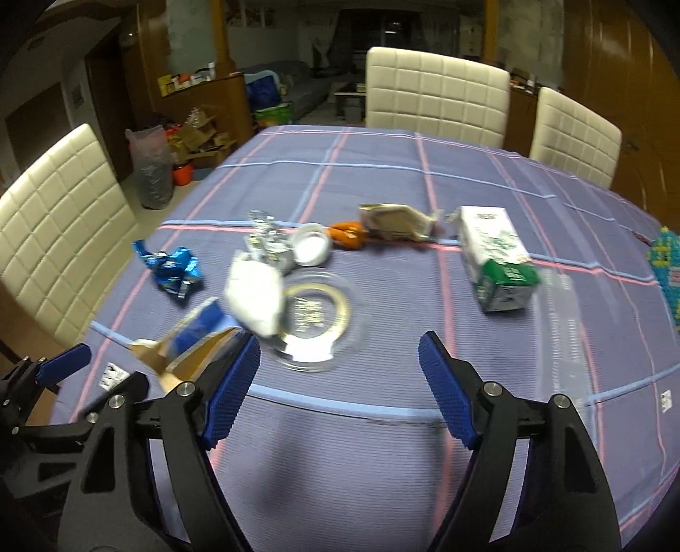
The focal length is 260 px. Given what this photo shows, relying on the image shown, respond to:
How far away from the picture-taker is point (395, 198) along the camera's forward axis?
0.315 meters

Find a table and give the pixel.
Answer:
(383, 178)

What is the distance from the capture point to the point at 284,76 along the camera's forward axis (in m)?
3.402

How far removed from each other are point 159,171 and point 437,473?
243.6 centimetres

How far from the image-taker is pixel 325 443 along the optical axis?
13.9 cm

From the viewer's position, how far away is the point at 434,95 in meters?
0.540

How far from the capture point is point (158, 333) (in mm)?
190

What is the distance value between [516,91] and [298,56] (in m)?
5.002

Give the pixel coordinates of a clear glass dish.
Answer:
[319, 319]

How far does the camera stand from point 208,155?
1892 millimetres

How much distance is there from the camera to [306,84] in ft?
11.830

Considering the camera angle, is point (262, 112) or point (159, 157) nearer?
point (159, 157)

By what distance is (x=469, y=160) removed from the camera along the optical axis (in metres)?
0.409

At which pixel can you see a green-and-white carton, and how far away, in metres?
(495, 259), 0.189 metres

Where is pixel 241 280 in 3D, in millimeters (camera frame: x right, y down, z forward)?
(-74, 7, 188)

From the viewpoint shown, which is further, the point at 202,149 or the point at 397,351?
the point at 202,149

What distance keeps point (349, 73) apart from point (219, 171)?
5908 millimetres

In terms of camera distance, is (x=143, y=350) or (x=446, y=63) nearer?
(x=143, y=350)

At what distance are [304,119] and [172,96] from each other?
5.951ft

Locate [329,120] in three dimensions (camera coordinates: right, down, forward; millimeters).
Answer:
(-131, -1952, 2965)
